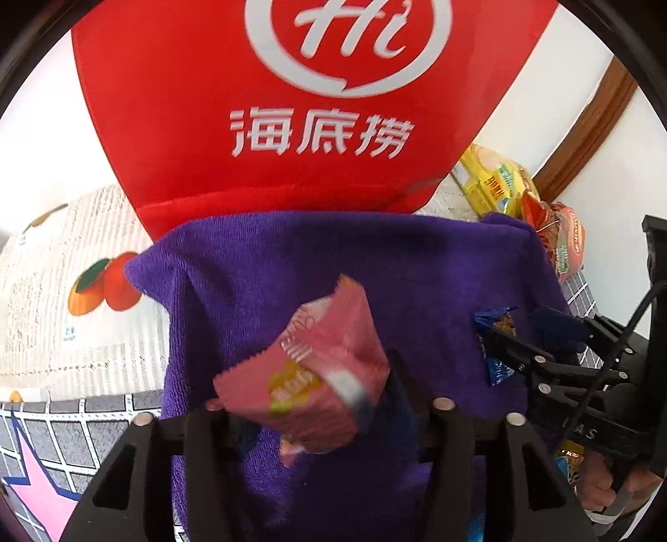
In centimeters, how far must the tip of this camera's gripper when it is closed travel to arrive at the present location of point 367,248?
8.0

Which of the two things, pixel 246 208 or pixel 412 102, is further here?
pixel 246 208

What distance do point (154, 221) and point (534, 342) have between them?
0.328 meters

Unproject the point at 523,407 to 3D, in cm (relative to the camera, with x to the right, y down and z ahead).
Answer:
(17.0, 10.3, 15.8)

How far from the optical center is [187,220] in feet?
0.447

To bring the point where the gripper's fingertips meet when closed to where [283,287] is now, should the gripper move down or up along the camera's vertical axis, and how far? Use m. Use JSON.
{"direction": "up", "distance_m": 0.036}

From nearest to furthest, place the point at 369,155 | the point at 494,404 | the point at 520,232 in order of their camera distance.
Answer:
the point at 369,155
the point at 494,404
the point at 520,232

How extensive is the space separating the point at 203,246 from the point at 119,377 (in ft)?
0.337

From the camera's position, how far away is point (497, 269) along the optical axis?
207 millimetres

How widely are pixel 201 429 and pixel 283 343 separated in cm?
4.1

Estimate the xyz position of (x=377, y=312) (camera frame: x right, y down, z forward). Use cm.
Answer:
(3.3, 1.5, 16.8)

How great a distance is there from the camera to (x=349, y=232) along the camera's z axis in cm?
16.3

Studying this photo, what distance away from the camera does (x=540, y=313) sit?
16.4 cm

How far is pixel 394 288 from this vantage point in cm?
17.7

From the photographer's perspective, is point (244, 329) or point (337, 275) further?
point (337, 275)

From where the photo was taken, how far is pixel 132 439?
5.1 centimetres

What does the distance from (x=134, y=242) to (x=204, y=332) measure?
11.2 centimetres

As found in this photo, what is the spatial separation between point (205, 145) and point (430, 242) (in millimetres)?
164

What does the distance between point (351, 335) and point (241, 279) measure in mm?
84

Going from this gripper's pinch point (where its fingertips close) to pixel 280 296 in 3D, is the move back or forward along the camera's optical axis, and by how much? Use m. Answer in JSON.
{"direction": "forward", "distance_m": 0.026}

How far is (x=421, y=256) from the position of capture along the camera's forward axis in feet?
0.609

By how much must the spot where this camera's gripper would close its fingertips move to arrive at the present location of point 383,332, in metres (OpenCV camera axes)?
(0.036, -0.007, 0.033)

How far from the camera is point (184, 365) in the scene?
0.338ft

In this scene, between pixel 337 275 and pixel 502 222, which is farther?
pixel 502 222

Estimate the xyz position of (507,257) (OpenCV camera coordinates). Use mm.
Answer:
(178, -32, 208)

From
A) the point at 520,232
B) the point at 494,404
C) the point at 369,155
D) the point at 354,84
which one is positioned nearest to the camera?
the point at 354,84

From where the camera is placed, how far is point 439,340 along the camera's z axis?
6.67 inches
